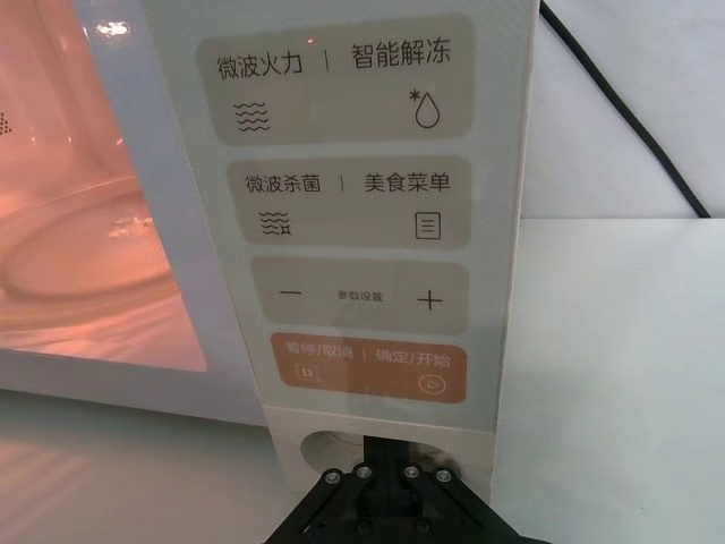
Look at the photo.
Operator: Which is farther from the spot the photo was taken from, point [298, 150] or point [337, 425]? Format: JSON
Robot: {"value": "point [337, 425]"}
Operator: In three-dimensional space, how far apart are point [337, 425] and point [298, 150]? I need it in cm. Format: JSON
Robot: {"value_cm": 9.6}
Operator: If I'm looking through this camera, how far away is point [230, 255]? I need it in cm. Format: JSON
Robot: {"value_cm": 12.6}
